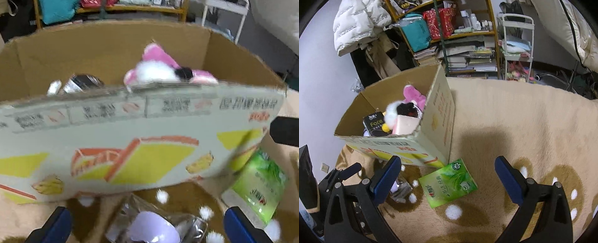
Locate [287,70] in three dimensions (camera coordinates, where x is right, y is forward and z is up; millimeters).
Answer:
(795, 906, 335)

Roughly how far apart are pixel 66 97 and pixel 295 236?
0.832ft

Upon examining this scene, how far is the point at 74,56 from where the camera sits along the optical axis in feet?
0.676

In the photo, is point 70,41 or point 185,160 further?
point 70,41

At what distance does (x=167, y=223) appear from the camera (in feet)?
0.468

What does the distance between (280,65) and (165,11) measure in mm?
1067

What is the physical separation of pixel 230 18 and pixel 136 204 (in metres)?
1.211

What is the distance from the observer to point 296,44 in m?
0.575

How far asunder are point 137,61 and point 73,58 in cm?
7.6

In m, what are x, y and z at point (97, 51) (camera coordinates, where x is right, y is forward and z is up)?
(-0.059, 0.210, 0.083)

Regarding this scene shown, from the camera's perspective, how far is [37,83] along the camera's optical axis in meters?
0.210

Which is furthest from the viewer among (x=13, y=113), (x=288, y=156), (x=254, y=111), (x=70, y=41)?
(x=288, y=156)

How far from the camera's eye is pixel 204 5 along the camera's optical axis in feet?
2.184

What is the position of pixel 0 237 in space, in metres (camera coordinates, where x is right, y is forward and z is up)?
(-0.140, 0.116, -0.099)

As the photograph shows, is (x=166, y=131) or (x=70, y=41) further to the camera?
(x=70, y=41)

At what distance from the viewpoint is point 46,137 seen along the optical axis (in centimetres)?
9.8

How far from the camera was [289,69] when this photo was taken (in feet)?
2.937

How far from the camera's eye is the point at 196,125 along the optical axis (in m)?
0.122

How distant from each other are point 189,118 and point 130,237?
0.337ft

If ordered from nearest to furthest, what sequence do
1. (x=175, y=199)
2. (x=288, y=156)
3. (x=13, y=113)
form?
(x=13, y=113), (x=175, y=199), (x=288, y=156)

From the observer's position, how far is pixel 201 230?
148 mm

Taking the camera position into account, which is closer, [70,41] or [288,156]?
[70,41]

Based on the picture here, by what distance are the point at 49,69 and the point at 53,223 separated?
0.607 feet
